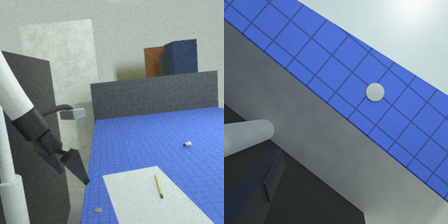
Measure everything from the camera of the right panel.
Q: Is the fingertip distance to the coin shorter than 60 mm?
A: No.
